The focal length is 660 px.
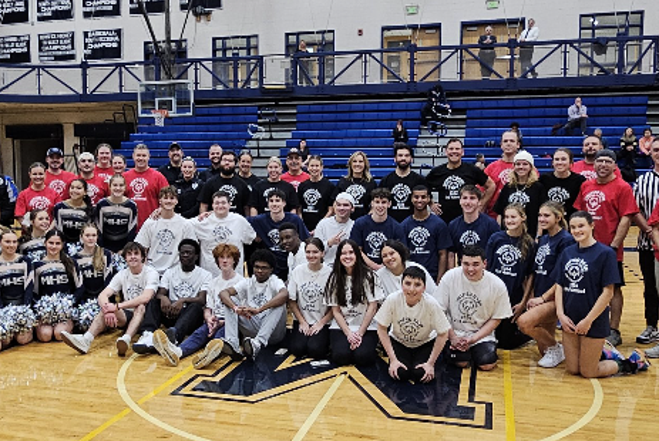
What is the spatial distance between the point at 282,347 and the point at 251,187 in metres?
2.59

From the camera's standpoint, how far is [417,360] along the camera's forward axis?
213 inches

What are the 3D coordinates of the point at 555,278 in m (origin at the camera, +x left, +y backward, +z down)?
(-1.84, -5.53, 0.47)

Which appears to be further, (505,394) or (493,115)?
(493,115)

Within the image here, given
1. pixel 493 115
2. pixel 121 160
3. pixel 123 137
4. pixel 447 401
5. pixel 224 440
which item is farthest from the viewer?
pixel 123 137

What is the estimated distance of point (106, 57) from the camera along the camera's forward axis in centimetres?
2192

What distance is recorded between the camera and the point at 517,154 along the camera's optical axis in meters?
6.76

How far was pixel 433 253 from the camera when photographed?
6.43 meters

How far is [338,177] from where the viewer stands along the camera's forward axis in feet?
51.6

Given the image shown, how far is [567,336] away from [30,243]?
519 centimetres

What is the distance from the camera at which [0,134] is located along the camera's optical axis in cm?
2267

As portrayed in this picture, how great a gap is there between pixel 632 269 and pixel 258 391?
25.1 feet

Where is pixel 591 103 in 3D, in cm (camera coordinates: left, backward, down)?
(-655, -1709, -294)

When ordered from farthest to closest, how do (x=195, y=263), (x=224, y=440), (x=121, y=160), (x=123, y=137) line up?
(x=123, y=137) → (x=121, y=160) → (x=195, y=263) → (x=224, y=440)

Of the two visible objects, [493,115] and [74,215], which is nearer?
[74,215]

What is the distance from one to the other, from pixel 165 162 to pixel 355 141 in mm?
5096

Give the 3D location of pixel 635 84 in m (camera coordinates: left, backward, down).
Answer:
(-7.56, -16.98, -3.37)

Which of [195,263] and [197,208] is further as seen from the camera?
[197,208]

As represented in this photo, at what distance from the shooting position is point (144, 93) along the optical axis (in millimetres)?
18839

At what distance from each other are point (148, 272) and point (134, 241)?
56 centimetres

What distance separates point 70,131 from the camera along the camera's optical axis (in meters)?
22.3

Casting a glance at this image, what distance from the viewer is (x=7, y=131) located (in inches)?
890

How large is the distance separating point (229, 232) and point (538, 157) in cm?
1069
